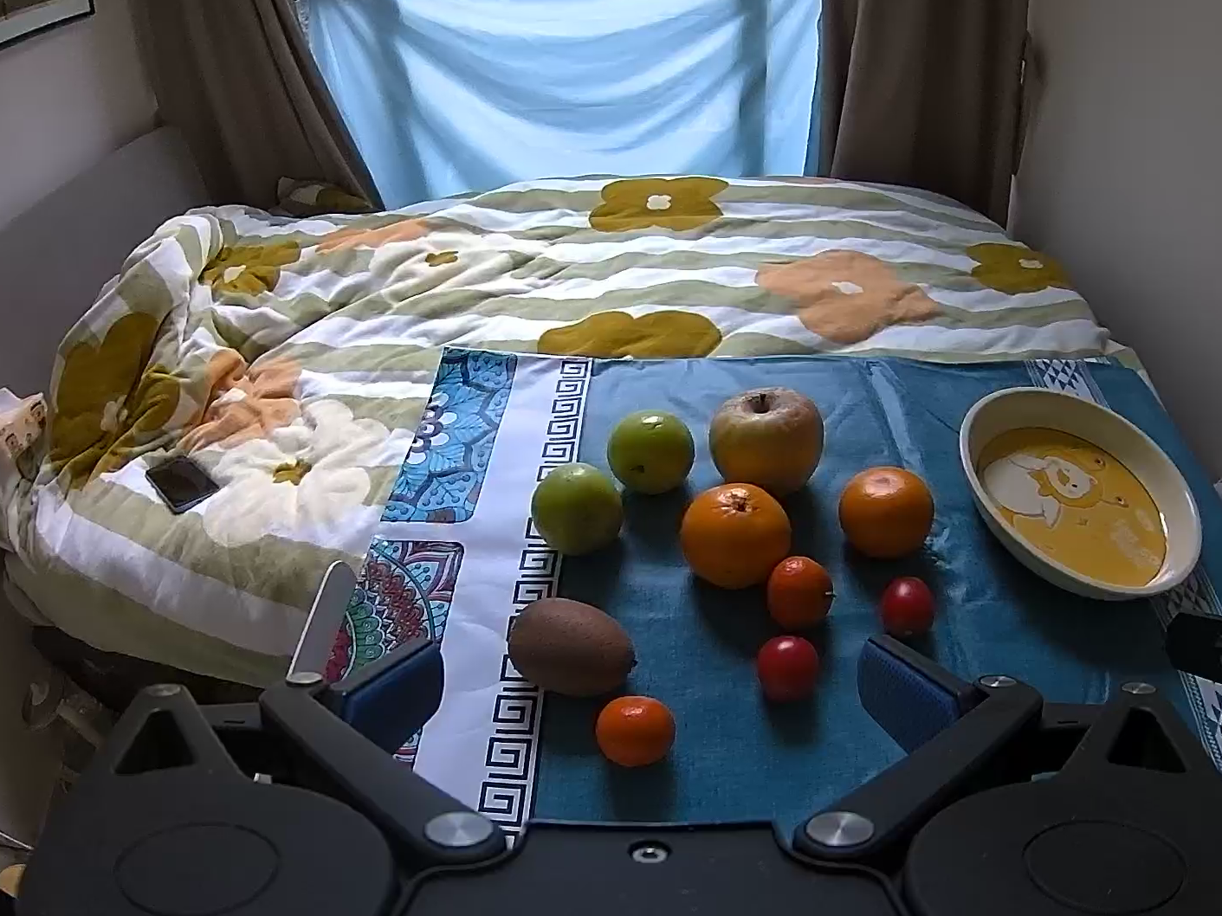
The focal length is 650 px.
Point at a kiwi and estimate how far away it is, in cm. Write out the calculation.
Position in the image: (572, 647)
Edges: (509, 629), (631, 668)
Size in pixels = sqrt((631 - 509)**2 + (668 - 629)**2) = 128 px
True size ~ 6.5 cm
Distance from the camera = focal length * true size / size in pixels = 650 * 6.5 / 128 = 33.0 cm
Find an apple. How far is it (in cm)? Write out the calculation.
Position in the image: (766, 441)
Edges: (711, 422), (821, 454)
Size in pixels = sqrt((821 - 711)**2 + (454 - 422)**2) = 115 px
True size ~ 7.3 cm
Distance from the camera = focal length * true size / size in pixels = 650 * 7.3 / 115 = 41.3 cm
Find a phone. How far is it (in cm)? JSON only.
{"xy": [183, 484], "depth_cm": 73.5}
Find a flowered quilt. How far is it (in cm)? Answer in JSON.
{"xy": [575, 270], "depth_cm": 108.5}
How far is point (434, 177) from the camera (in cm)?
157.3
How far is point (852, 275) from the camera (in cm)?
101.5
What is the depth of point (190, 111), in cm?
117.1
